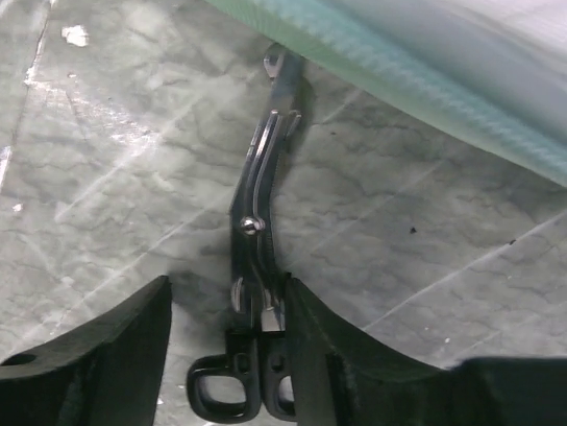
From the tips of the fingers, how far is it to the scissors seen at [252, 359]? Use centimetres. 3.3
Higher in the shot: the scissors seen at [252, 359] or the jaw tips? the jaw tips
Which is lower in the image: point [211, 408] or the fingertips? point [211, 408]
